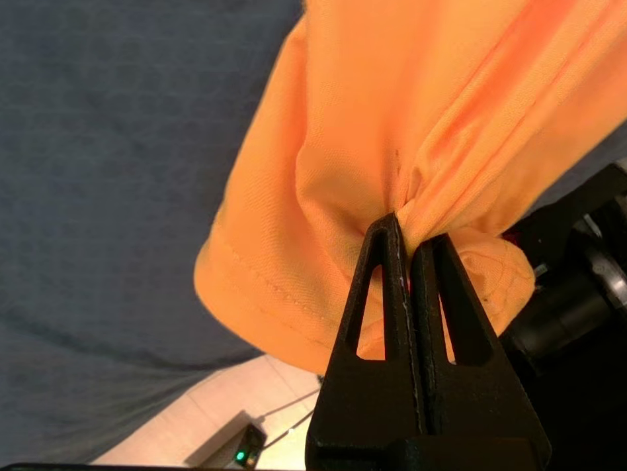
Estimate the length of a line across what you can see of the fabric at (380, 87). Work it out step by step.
Real size ≈ 9.4 cm
Endpoints: (297, 26), (534, 200)
Apparent size = √((534 - 297)² + (200 - 26)²) = 294 px
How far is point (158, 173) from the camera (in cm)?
13.8
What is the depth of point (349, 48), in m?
0.112
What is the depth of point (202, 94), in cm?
12.6
